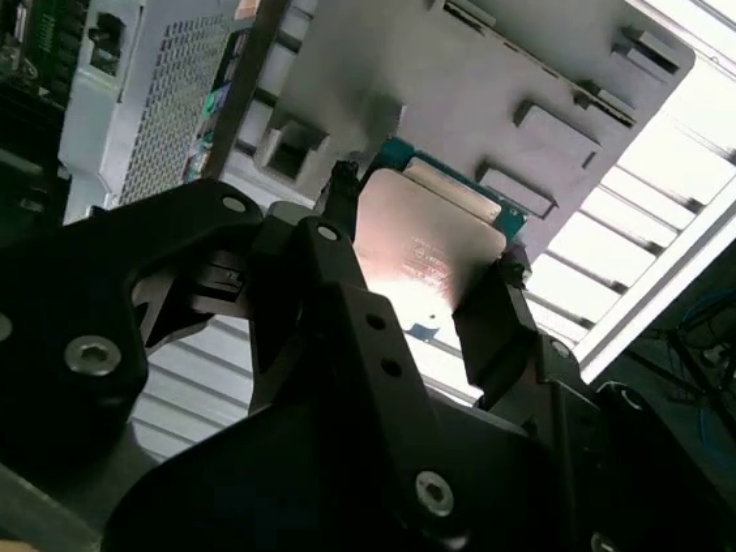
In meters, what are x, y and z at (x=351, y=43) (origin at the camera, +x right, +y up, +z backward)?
(-0.010, 0.146, -0.324)

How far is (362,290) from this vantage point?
9.2cm

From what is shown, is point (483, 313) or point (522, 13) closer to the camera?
point (483, 313)

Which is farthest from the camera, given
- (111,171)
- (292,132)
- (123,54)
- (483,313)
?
(292,132)

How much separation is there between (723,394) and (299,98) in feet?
3.706

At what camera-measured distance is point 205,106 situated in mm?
305

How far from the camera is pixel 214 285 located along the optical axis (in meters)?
0.103

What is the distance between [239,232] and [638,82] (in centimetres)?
31.1

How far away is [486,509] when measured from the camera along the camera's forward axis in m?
0.070

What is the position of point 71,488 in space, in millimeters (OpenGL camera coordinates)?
(-33, -23, -57)

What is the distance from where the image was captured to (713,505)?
8.4 cm

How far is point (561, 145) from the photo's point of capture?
331mm

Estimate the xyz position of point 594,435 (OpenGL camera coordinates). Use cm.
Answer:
(3.9, -2.8, -8.9)

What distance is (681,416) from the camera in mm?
1514

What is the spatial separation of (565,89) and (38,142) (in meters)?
0.355

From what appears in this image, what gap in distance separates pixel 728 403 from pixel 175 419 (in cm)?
108.5

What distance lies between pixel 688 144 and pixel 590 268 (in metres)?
0.109

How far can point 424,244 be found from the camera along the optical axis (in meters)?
0.144

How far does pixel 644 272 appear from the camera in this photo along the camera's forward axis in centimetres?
39.3

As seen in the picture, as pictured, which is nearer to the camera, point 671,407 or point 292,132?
point 292,132

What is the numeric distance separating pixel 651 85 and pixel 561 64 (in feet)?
0.193

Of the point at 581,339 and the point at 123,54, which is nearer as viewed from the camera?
the point at 123,54

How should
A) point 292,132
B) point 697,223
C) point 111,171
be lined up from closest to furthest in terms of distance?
point 111,171 → point 292,132 → point 697,223
